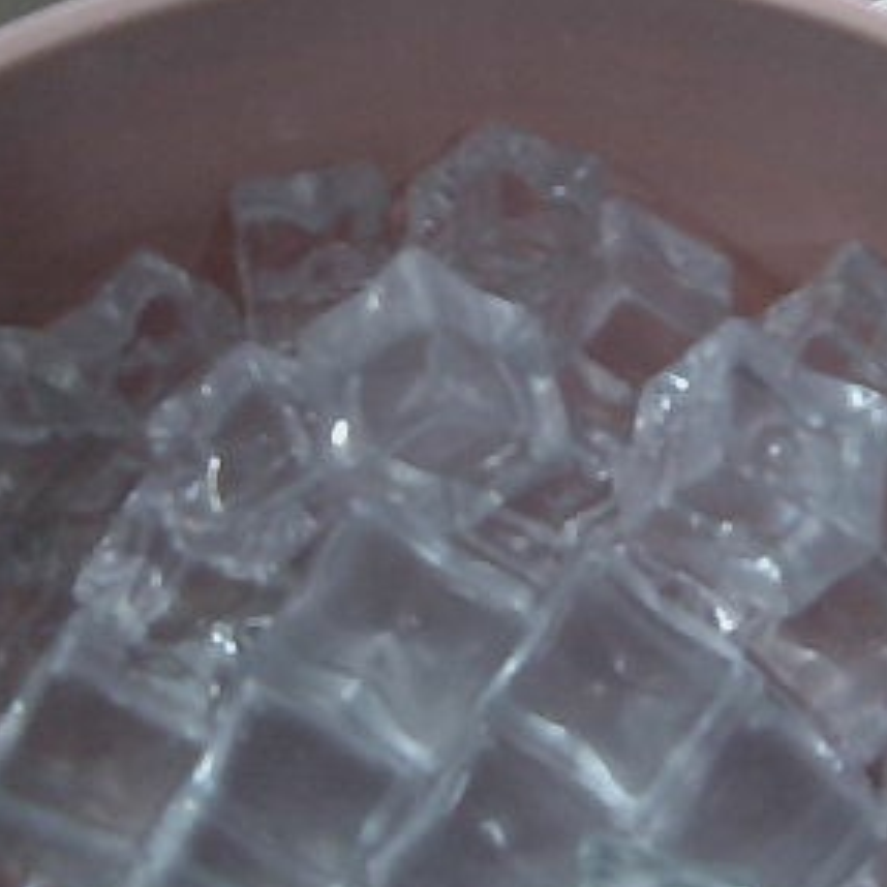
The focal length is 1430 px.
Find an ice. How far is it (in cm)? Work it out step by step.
Location: (311, 240)
Edge pixels: (236, 267), (389, 240)
Apparent size = √((389 − 236)² + (267 − 240)²) = 155 px
Actual size ≈ 1.8 cm
Depth = focal length × actual size / apparent size = 1430 × 1.8 / 155 = 16.6 cm
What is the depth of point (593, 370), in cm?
17.3
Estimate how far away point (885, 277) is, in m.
0.175
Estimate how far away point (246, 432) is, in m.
0.163
